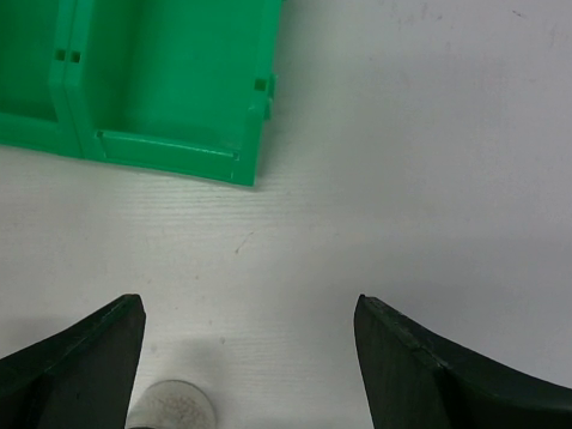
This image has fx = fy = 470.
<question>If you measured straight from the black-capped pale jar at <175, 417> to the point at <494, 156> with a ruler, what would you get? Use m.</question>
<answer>The black-capped pale jar at <175, 417> and the point at <494, 156> are 0.287 meters apart.</answer>
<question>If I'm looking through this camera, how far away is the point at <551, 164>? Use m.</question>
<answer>The distance between the lens and the point at <551, 164> is 0.357 meters.</answer>
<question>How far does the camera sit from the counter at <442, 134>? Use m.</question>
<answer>The distance from the camera to the counter at <442, 134> is 0.356 meters.</answer>
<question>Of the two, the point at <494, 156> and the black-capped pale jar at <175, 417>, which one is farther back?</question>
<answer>In terms of distance to the camera, between the point at <494, 156> and the black-capped pale jar at <175, 417> the larger belongs to the point at <494, 156>.</answer>
